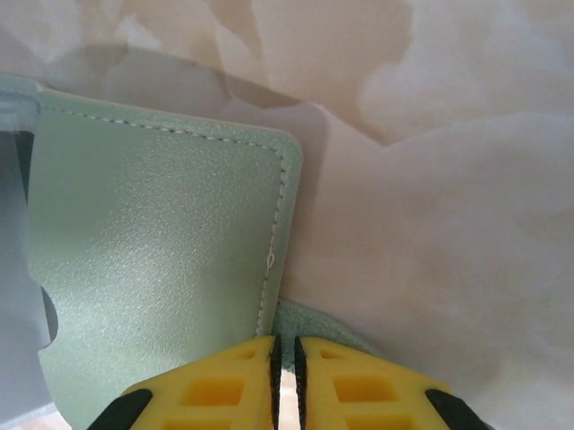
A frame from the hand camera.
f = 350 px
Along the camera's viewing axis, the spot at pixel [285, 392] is 4.0 in out.
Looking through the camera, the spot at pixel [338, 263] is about 3.2 in away.
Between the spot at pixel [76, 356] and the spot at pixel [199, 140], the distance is 3.1 in.
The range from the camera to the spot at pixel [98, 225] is 3.5 in.
